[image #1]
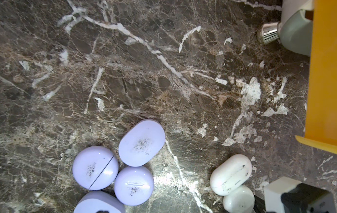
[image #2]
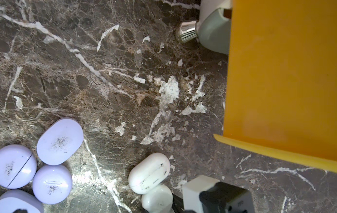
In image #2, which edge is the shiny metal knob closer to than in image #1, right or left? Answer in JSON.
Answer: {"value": "left"}
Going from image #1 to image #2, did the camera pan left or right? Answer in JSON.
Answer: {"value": "right"}
